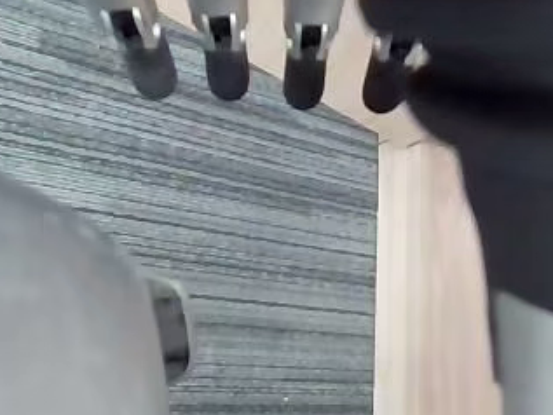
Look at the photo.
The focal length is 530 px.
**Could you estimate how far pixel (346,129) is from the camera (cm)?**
58.4

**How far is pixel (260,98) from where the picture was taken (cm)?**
54.2

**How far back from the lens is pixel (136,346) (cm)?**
8.0

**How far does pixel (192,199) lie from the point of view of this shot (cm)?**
48.9

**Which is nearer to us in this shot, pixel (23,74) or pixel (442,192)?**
pixel (23,74)

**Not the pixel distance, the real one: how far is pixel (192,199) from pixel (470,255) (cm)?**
29.5

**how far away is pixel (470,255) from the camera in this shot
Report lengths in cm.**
55.1

